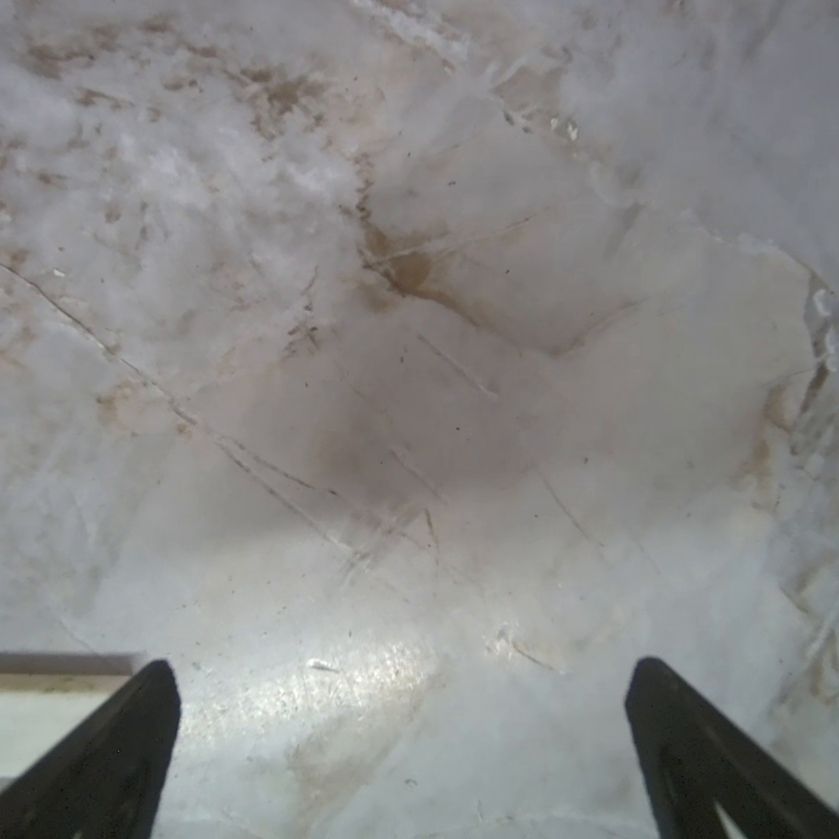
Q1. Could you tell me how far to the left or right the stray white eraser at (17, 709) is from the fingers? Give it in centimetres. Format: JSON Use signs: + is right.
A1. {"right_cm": -11.2}

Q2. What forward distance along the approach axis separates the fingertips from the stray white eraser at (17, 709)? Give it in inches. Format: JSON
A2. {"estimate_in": 0.9}

